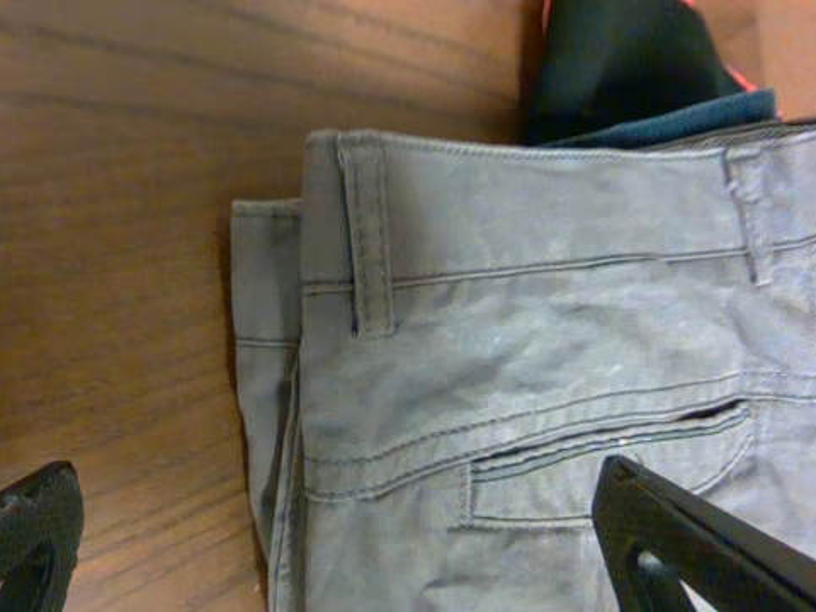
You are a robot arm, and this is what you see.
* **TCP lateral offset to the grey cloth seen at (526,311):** 56 mm to the right
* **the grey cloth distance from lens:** 162 mm
